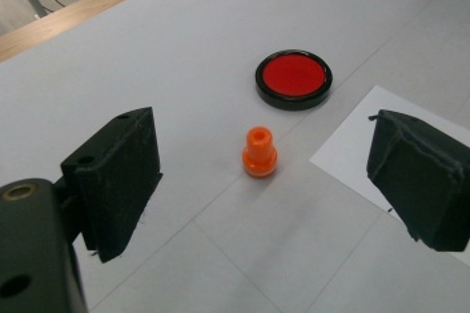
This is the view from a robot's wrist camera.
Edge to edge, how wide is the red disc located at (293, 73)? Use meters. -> 0.055 meters
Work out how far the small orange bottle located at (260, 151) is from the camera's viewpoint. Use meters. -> 0.197 meters
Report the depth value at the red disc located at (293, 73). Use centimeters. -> 26.1 centimeters
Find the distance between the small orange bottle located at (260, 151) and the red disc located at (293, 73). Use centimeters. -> 10.1 centimeters
